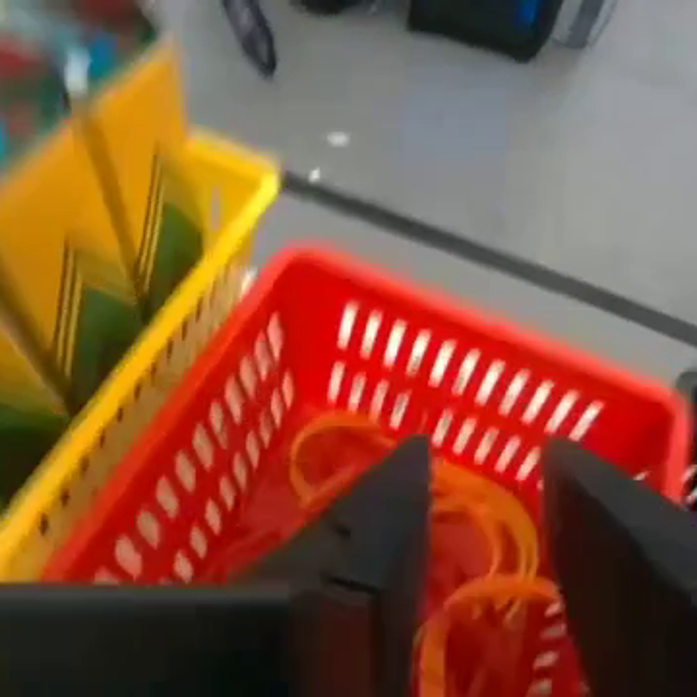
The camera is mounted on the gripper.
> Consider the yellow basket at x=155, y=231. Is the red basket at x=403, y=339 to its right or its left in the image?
right
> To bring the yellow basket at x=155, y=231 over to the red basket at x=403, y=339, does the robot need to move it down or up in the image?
down
